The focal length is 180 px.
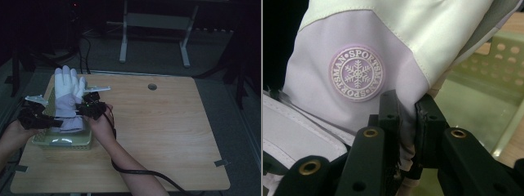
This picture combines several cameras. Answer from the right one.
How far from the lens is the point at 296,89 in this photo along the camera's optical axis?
11.1 centimetres

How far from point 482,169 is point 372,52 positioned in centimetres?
7.1

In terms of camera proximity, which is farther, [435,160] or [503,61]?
[503,61]

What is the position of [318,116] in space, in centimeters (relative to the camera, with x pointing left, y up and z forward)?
(4.7, -1.1, 10.9)

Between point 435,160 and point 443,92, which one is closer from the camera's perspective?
point 435,160

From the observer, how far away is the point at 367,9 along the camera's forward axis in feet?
0.29

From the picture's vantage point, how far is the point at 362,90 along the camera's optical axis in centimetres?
9.9

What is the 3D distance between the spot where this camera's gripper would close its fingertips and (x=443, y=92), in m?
0.19

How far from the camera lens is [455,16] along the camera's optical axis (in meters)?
0.09

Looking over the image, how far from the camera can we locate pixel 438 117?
79mm

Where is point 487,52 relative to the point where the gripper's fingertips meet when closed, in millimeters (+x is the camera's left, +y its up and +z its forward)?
(-121, 67, 127)

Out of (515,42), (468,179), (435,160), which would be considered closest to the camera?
(468,179)

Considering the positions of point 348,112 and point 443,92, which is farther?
point 443,92

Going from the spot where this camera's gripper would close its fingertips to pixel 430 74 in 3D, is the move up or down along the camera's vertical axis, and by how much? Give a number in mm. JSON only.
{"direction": "up", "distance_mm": 19}

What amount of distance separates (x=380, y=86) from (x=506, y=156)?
19.1cm

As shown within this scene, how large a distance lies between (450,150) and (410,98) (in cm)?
3.7

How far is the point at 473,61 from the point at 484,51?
2.1cm

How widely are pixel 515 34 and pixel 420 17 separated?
0.567 ft

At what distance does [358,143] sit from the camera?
6.4 cm

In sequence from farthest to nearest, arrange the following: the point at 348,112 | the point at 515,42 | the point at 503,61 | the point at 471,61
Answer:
the point at 471,61
the point at 503,61
the point at 515,42
the point at 348,112

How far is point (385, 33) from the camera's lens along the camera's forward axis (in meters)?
0.09

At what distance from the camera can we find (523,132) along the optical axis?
21.8 centimetres

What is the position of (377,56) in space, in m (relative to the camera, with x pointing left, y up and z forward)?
(0.009, 0.022, 0.094)

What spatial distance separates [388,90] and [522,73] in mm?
203

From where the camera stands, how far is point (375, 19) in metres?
0.09

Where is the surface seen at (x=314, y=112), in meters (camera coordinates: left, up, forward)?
(0.049, -0.009, 0.109)

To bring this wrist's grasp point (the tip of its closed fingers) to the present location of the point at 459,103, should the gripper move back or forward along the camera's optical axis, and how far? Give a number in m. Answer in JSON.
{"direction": "forward", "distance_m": 0.151}
